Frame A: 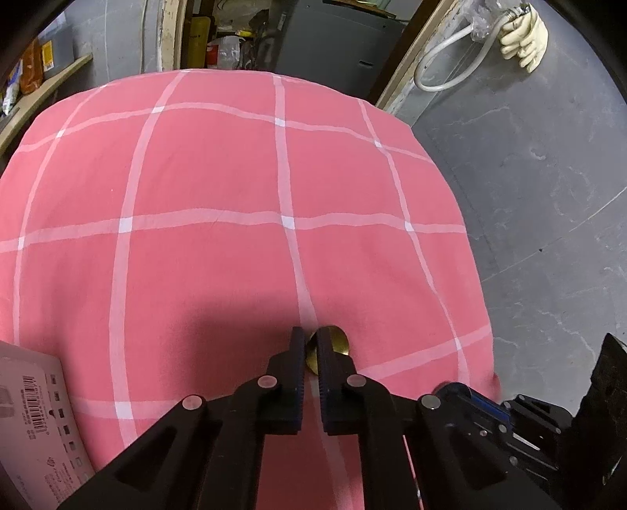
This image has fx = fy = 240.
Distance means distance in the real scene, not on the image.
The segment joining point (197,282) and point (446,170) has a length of 0.77m.
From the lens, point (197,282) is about 0.12m away.
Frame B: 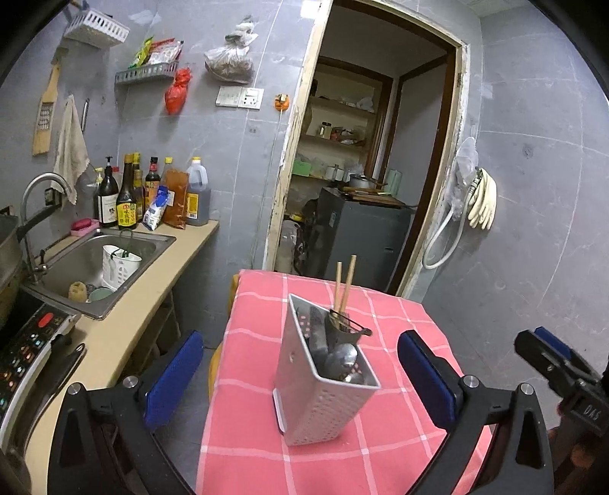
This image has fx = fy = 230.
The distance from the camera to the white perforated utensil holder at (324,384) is 0.16m.
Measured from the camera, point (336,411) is 0.19m away.
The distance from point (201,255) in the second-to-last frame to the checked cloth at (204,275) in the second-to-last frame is 0.01m.
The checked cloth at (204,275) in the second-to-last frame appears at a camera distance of 0.12m.
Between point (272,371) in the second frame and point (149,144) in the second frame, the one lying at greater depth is point (149,144) in the second frame.
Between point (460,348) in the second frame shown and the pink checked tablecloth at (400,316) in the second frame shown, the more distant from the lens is point (460,348) in the second frame shown.
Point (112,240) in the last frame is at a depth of 0.60m.
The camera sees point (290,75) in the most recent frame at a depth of 0.66m.
